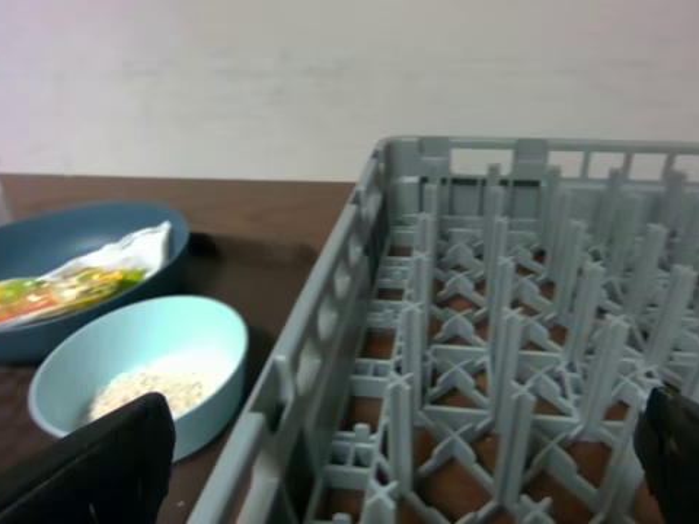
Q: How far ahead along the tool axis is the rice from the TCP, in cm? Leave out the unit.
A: 17.7
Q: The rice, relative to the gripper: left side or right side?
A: left
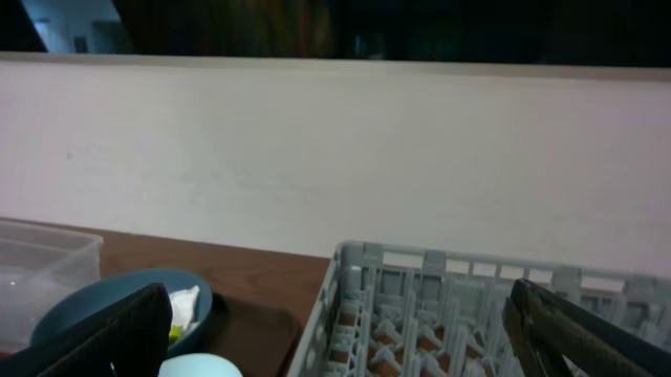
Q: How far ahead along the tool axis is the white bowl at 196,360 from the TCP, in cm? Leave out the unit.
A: 18.3
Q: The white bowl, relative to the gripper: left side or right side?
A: left
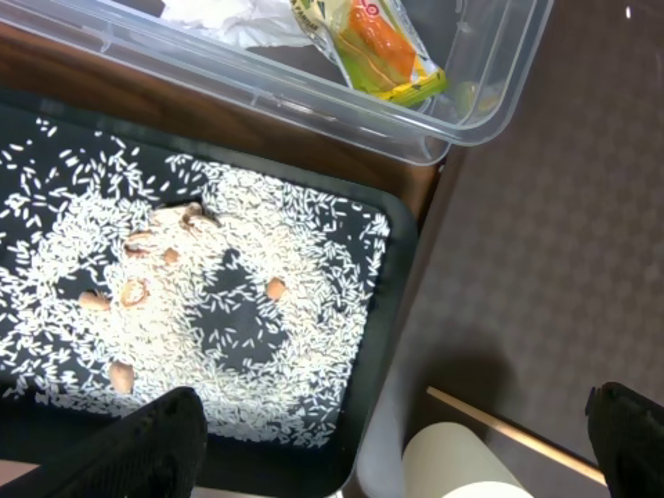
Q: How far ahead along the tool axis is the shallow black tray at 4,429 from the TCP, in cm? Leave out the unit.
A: 11.2
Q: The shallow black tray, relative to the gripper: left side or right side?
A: left
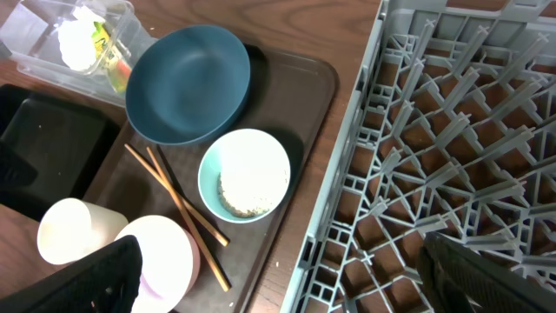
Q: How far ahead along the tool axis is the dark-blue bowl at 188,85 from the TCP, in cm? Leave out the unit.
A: 40.3
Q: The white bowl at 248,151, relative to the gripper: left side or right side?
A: left
